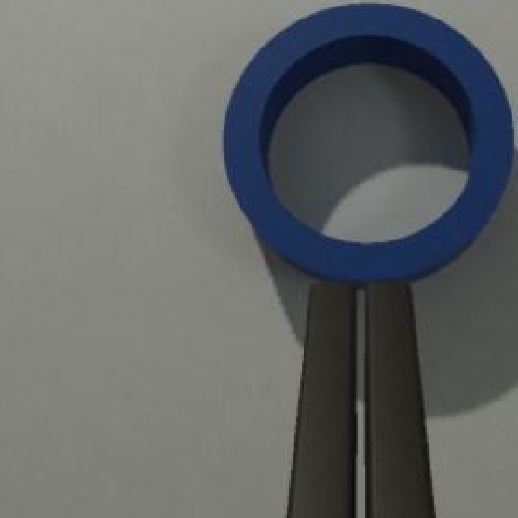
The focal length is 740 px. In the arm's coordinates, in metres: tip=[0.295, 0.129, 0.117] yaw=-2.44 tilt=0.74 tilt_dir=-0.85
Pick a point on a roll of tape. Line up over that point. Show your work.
Roll of tape: at (366, 45)
Where the gripper would land if lowered vertically: (372, 382)
Offset right in the image ≈ -0.002 m
Offset up in the image ≈ 0.122 m
Image right, in the arm's axes = (cos(yaw), sin(yaw)) = (cos(-2.44), sin(-2.44)) = (-0.764, -0.645)
Image up, in the arm's axes = (-sin(yaw), cos(yaw)) = (0.645, -0.764)
Move = offset right · image right + offset up · image up = -0.002 · (-0.764, -0.645) + 0.122 · (0.645, -0.764) = (0.080, -0.092) m
Target = tip + move = (0.295, 0.129) + (0.080, -0.092) = (0.375, 0.037) m
Distance to move = √(0.080² + (-0.092)²) = 0.122 m
Lined up already (within 0.02 m)? 0.122 ≥ 0.02, so no
